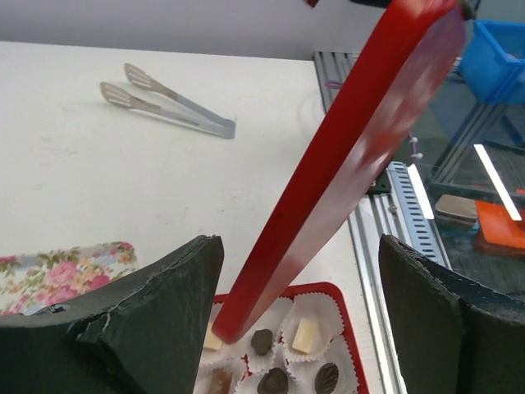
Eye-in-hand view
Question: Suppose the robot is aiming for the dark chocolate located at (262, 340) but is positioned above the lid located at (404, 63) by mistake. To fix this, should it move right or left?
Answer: left

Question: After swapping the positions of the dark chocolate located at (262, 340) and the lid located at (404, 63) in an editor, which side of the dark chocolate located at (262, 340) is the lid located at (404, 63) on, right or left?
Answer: left

